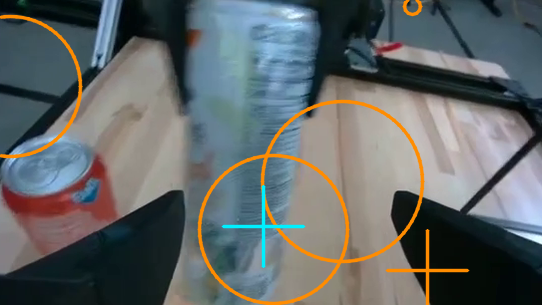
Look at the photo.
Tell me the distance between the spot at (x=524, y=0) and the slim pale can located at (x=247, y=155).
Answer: 213.0 inches
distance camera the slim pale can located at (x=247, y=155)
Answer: 5.6 inches
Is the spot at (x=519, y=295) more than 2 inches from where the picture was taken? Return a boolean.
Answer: true
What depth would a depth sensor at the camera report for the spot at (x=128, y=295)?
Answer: 2.7 inches
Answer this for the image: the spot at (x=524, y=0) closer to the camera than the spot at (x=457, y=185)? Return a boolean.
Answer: false
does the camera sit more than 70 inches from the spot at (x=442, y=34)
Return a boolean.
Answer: true
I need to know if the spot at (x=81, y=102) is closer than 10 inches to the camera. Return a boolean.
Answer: false
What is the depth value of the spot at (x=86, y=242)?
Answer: 2.7 inches
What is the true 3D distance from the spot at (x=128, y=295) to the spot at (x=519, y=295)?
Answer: 3.1 inches
